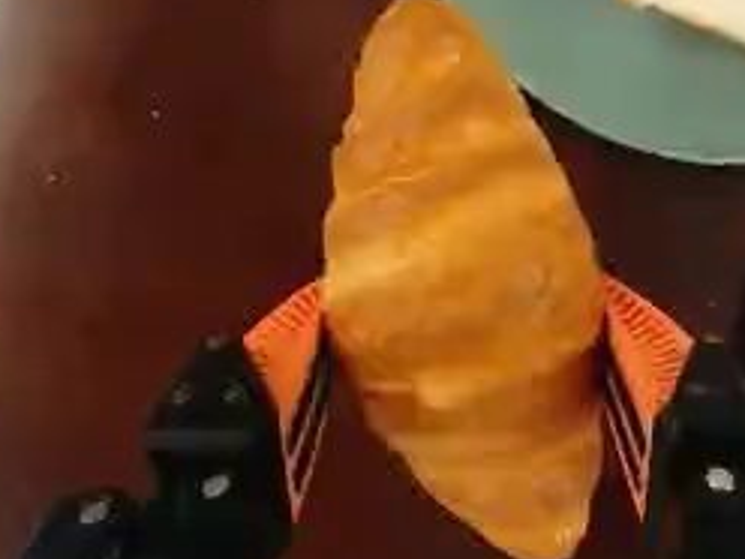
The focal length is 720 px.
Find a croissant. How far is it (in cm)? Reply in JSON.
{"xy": [458, 281], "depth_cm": 15.1}
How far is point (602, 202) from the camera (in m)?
0.28
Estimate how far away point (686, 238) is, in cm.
27.8
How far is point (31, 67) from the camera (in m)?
0.28
